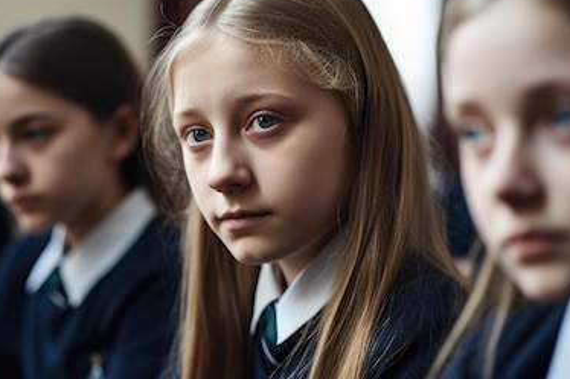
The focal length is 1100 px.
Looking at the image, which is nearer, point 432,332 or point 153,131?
point 432,332

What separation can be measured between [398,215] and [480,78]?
1.34ft

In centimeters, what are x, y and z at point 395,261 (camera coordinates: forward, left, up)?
(107, -11, -7)

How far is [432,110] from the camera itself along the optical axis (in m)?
3.03

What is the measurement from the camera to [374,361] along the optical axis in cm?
101

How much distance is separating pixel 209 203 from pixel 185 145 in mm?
70

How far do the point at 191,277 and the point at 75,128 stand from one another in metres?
0.39

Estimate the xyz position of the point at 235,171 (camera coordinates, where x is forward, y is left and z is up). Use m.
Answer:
(1.01, 0.05, 0.02)

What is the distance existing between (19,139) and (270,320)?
1.76ft

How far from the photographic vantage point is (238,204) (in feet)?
3.34

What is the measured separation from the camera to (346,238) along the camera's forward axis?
1084 mm

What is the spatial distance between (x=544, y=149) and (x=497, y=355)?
21 centimetres

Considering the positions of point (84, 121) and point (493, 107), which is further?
point (84, 121)

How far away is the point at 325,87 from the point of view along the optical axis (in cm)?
104

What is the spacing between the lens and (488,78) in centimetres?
68

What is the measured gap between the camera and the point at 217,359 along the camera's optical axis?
3.95 feet

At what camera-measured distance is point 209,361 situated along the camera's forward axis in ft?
3.93

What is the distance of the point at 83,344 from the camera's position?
1.46 meters

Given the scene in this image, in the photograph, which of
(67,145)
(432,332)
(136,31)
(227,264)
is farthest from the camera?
(136,31)

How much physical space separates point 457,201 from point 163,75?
3.02 feet

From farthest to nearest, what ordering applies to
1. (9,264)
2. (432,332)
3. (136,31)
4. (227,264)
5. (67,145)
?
1. (136,31)
2. (9,264)
3. (67,145)
4. (227,264)
5. (432,332)

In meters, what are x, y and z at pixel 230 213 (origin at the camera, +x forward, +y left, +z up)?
(1.02, 0.05, -0.02)

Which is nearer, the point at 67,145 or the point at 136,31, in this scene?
the point at 67,145
